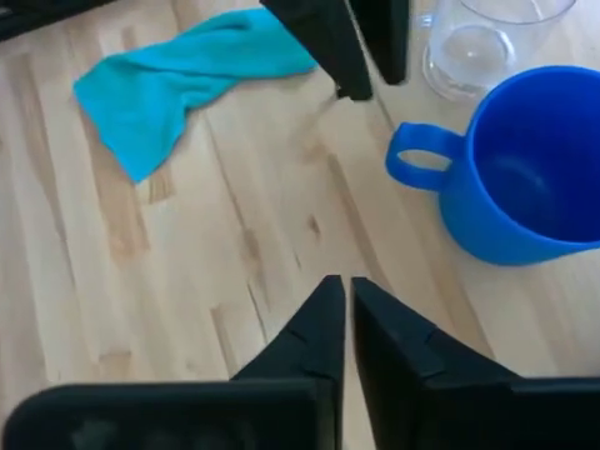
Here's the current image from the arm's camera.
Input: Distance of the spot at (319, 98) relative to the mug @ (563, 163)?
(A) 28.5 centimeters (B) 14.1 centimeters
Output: (A)
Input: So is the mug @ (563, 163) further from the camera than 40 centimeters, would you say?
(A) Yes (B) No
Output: (B)
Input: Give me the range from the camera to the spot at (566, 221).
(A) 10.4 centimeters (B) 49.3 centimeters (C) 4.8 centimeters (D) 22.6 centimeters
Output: (D)
